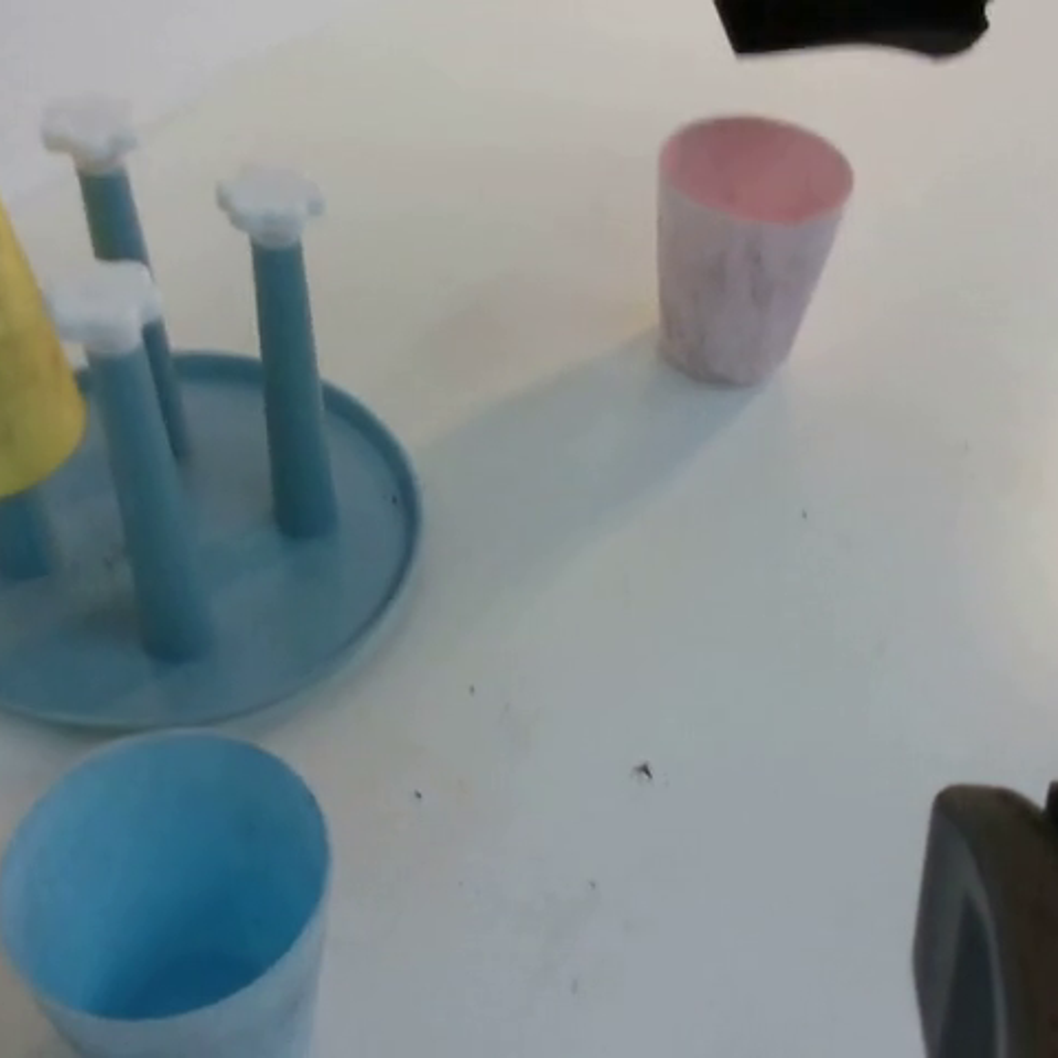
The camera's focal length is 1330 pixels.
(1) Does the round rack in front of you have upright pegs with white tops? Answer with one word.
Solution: Yes
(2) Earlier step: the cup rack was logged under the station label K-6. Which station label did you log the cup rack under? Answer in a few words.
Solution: Station label K-6
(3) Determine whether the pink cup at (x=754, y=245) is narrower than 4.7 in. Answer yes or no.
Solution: Yes.
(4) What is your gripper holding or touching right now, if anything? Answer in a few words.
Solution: Nothing at all.
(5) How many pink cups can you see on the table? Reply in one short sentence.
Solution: There is one pink cup.
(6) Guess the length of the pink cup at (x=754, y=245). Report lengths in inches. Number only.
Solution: 4.1
